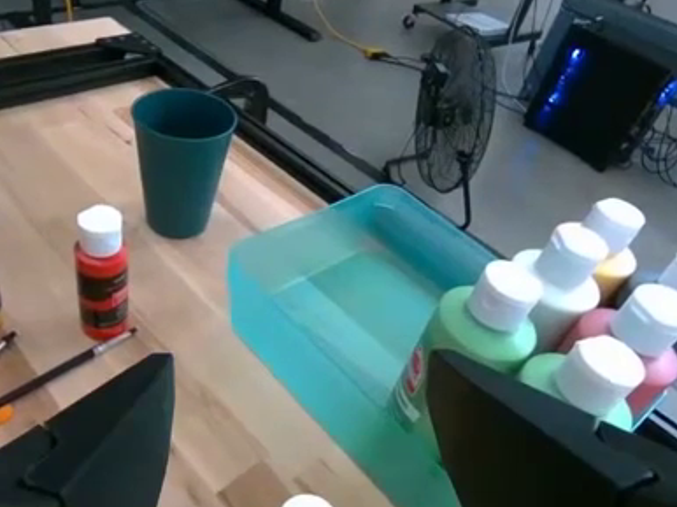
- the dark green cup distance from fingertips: 41 cm
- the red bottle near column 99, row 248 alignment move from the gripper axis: left 11 cm / down 5 cm
